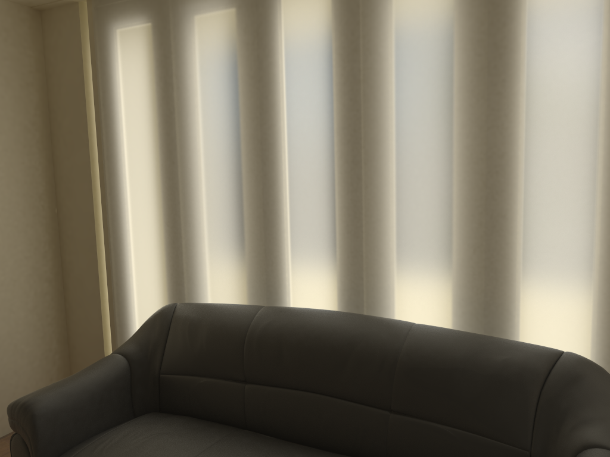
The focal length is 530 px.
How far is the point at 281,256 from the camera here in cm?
269

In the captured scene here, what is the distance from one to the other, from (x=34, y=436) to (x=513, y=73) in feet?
7.90

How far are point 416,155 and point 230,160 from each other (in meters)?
0.99

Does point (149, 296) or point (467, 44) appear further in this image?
point (149, 296)

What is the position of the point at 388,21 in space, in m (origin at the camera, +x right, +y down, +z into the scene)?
(0.36, -0.90, 2.30)

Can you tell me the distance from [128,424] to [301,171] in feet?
4.63

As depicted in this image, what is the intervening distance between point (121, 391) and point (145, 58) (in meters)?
1.79

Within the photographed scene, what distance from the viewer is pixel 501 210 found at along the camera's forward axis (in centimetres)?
218

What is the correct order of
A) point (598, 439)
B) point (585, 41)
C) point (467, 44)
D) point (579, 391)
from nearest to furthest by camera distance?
point (598, 439), point (579, 391), point (585, 41), point (467, 44)

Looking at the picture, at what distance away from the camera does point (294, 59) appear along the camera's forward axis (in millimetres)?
2531

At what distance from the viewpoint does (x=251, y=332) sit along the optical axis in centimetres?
238

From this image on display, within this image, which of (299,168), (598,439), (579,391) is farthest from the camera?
(299,168)

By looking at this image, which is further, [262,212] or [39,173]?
[39,173]

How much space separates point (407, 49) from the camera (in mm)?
2277

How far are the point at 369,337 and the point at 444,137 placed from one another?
0.90 metres

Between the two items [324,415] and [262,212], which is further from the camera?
[262,212]

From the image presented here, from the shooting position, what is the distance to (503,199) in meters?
2.17

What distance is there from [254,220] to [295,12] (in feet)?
3.39

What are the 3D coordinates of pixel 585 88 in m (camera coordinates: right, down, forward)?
(1.05, -0.53, 1.99)

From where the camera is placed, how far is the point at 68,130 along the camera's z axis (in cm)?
334

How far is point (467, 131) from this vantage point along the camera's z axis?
220 cm

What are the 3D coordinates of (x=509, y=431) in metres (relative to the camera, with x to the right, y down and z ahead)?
(0.71, 0.71, 1.85)

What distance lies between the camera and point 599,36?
1.95 meters
